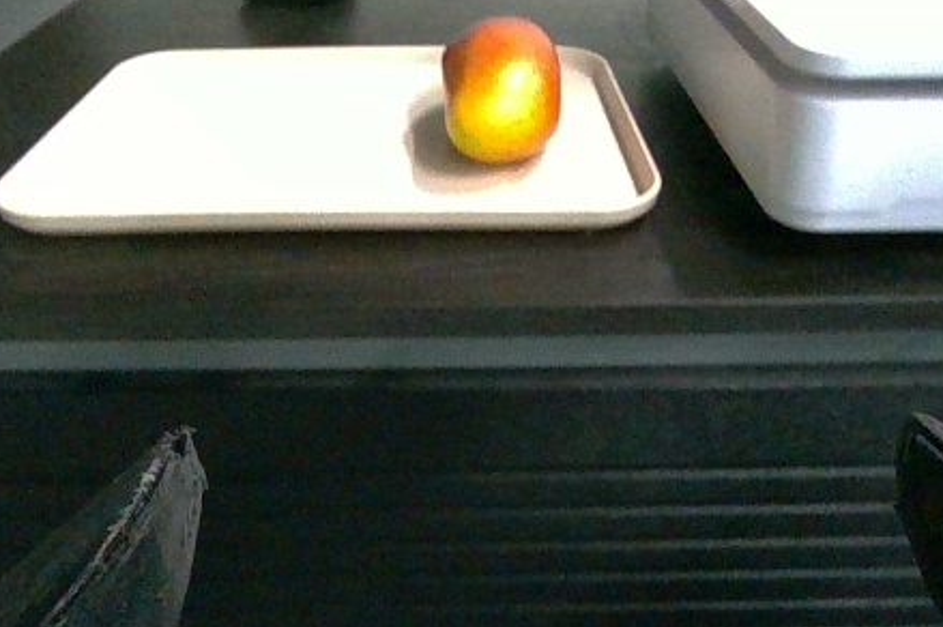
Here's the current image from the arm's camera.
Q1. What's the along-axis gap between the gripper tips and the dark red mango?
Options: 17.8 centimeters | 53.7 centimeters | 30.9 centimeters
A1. 30.9 centimeters

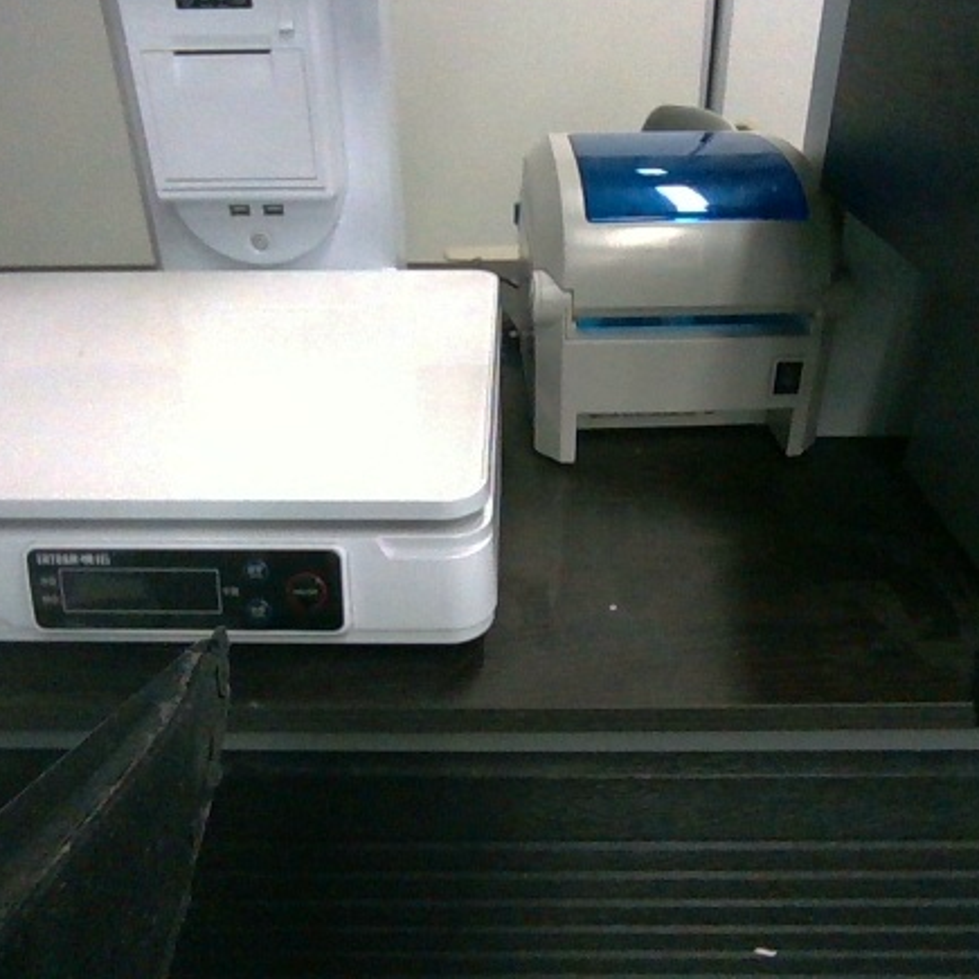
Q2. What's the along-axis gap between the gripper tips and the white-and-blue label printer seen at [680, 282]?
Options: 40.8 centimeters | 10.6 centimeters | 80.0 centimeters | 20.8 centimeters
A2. 40.8 centimeters

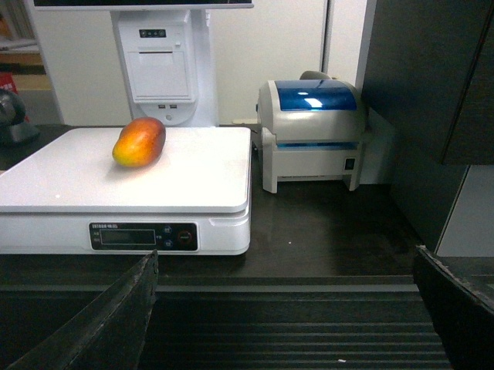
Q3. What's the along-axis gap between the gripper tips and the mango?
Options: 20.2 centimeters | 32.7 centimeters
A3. 32.7 centimeters

